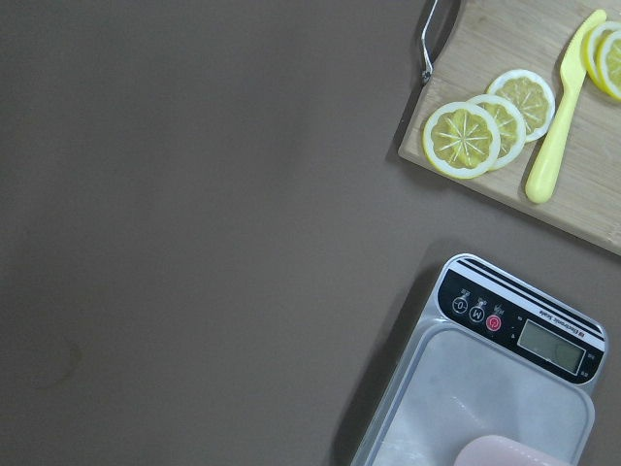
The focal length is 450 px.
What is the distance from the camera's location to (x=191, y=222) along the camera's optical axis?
1.104 ft

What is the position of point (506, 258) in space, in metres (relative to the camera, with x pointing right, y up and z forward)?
(0.158, -0.019, 0.366)

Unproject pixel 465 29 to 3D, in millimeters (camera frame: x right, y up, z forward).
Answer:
(124, 165, 362)

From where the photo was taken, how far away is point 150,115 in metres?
0.338

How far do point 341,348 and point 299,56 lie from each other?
0.751 feet

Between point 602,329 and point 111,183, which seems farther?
point 602,329

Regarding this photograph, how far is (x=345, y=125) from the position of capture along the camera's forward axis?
1.170ft

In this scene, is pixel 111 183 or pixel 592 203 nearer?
pixel 111 183

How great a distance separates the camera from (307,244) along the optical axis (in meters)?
0.346

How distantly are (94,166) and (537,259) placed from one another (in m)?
0.353

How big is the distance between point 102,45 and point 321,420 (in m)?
0.326

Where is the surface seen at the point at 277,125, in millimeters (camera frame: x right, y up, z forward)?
(-26, 85, 350)

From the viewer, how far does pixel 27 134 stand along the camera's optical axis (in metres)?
0.326

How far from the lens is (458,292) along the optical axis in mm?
337

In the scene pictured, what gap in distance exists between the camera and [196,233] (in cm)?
33.6

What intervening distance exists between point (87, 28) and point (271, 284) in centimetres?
23.6

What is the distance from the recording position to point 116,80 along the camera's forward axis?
0.336 m

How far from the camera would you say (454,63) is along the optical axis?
1.175 ft

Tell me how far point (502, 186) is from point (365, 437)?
21.5 cm

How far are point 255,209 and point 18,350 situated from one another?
19.4 centimetres
